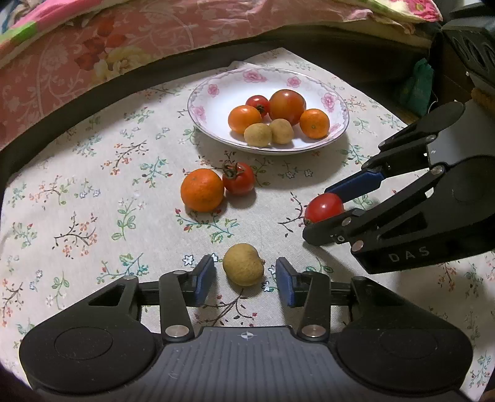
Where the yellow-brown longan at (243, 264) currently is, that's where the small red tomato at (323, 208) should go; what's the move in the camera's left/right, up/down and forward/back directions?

5.9 cm left, then 3.4 cm down, then 2.7 cm back

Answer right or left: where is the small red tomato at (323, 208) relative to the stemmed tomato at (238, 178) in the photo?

right

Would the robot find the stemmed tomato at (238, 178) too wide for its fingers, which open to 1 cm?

yes

